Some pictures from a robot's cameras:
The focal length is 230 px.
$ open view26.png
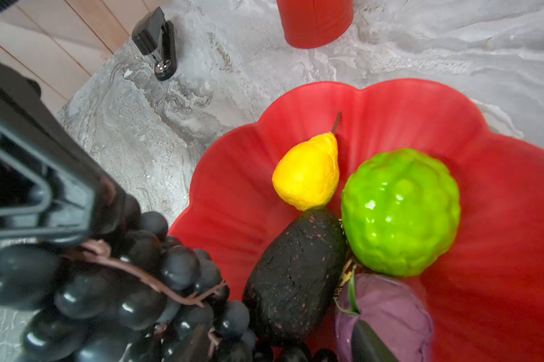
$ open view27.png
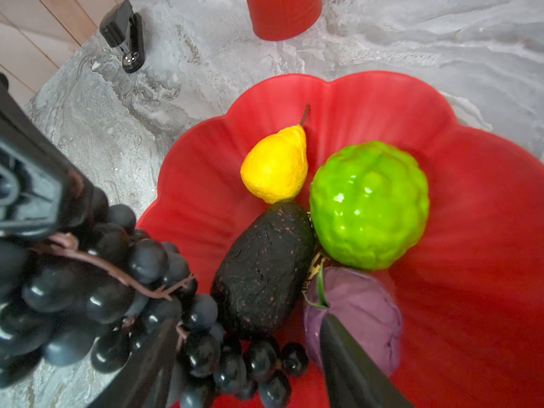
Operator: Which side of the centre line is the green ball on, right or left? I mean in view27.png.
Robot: right
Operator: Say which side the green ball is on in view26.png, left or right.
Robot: right
